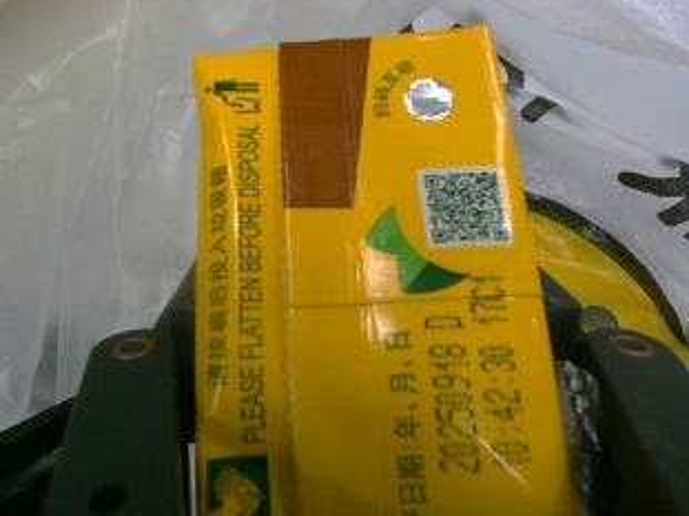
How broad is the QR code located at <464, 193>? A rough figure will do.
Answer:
About 1 centimeter
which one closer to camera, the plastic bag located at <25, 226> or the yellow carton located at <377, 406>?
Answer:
The yellow carton
